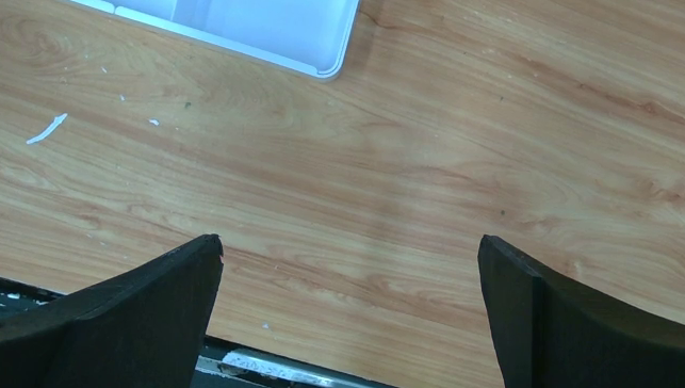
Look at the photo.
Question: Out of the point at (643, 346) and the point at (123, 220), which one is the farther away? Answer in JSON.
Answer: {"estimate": "point at (123, 220)"}

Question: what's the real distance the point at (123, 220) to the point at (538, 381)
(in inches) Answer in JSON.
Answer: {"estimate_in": 11.9}

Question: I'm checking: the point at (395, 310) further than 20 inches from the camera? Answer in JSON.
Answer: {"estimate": false}

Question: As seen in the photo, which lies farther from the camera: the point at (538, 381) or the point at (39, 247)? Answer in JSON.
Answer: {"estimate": "point at (39, 247)"}

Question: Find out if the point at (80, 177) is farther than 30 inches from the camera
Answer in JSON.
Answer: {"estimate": false}

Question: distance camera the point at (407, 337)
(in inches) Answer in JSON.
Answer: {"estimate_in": 13.4}

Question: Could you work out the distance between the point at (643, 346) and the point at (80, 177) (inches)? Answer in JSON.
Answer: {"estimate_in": 13.6}

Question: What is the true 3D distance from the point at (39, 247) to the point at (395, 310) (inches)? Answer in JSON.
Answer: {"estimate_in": 10.1}

